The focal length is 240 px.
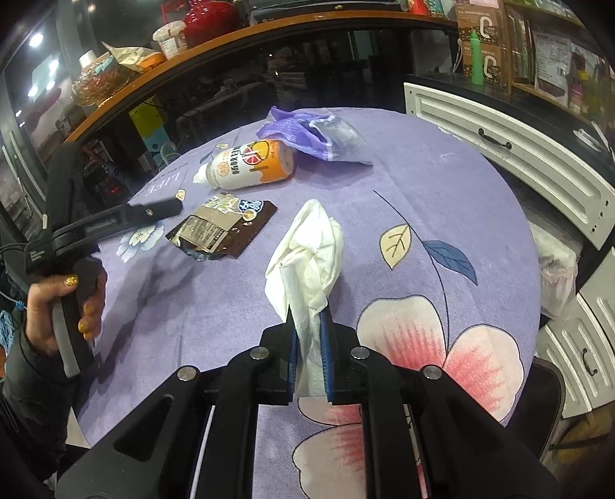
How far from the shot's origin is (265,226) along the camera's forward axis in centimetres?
26.1

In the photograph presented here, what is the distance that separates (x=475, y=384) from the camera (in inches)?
4.20

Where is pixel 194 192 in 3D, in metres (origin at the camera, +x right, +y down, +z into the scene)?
(-0.202, -0.100, 0.379)

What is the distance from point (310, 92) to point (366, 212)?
1622 millimetres

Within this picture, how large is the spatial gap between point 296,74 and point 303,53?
314mm

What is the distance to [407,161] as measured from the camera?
28.2cm

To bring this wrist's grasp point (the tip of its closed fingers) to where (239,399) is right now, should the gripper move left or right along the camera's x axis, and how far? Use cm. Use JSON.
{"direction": "left", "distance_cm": 2.0}

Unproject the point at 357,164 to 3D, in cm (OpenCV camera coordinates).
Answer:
(6.7, -11.4, 30.2)

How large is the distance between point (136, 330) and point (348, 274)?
23.7 cm

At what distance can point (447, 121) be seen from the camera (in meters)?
0.561

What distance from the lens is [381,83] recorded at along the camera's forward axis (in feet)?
3.797

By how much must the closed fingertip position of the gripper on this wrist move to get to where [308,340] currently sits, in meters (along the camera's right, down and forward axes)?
(-0.001, 0.009, -0.019)

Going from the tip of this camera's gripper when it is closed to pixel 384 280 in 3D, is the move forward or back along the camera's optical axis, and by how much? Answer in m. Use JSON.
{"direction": "forward", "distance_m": 0.051}

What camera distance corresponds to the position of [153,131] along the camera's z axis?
3.326 ft

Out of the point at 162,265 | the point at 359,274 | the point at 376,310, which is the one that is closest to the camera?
the point at 376,310

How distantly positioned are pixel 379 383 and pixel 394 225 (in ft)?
0.579

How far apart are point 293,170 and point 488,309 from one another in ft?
0.969

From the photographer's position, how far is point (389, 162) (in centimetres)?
28.8

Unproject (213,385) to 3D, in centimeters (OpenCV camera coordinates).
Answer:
(-3.2, 4.7, 6.6)

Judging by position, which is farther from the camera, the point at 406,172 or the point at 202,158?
the point at 202,158

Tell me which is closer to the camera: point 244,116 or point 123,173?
point 123,173

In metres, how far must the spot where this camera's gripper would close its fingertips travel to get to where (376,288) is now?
0.072

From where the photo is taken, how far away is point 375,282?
0.181m

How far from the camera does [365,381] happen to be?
67 millimetres

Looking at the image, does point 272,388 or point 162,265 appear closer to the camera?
point 272,388

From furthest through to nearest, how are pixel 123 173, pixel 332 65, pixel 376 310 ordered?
1. pixel 332 65
2. pixel 123 173
3. pixel 376 310

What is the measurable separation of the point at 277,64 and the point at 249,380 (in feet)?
7.688
